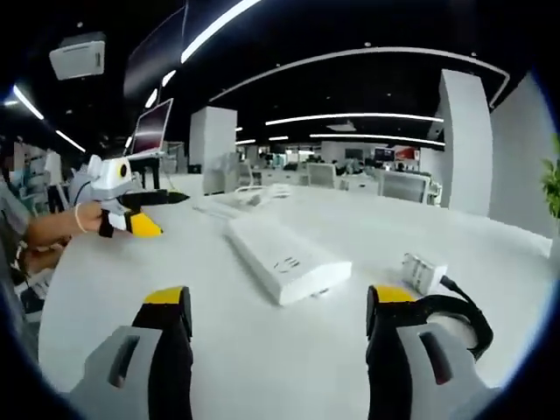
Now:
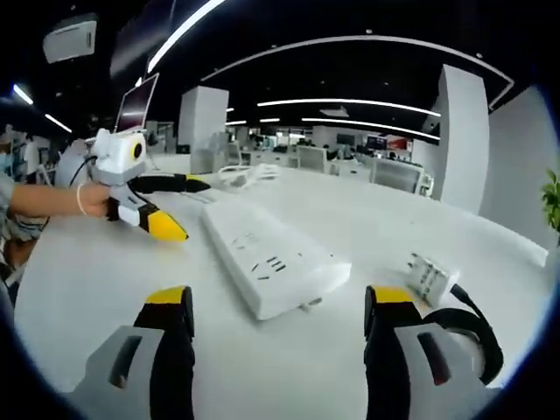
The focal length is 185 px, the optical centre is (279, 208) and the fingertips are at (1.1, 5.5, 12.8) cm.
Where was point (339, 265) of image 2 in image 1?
[341, 264]
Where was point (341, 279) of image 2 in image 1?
[343, 275]
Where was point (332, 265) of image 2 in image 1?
[334, 263]
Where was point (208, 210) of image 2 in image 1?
[231, 226]
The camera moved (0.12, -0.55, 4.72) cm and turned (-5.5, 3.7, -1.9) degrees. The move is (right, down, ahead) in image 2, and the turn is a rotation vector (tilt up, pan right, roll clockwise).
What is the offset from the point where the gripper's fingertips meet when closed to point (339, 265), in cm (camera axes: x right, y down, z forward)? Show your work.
Match in image 1: (341, 264)
Lens distortion: too large to triangulate
Depth ~ 15.1 cm
Right of the camera ~ 5.3 cm
Down from the camera ~ 5.1 cm
Offset = (right, down, depth) - fingertips = (5.3, 5.1, 15.1) - (1.1, 5.5, 12.8) = (4.2, -0.4, 2.3) cm
Between the fingers? no
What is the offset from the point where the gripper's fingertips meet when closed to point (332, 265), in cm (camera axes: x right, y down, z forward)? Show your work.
Match in image 1: (334, 263)
Lens distortion: small
With the camera's turn undone = (334, 263) rotated by (5.5, -3.7, 1.9) degrees = (319, 245)
Parallax in y = 245 - 265 = -20 px
Pixels from centre = 245 - 208 = 37 px
Depth = (focal length * move down - pixels from centre * move ahead) / parallax = (185 * (-0.55) - 37 * 4.72) / (-20) = (-101.75 - 174.64) / (-20) = -276.39 / (-20) = 13.8 cm
Right of the camera ~ 4.3 cm
Down from the camera ~ 4.6 cm
Offset = (right, down, depth) - fingertips = (4.3, 4.6, 13.8) - (1.1, 5.5, 12.8) = (3.2, -0.9, 1.0) cm
Between the fingers? maybe
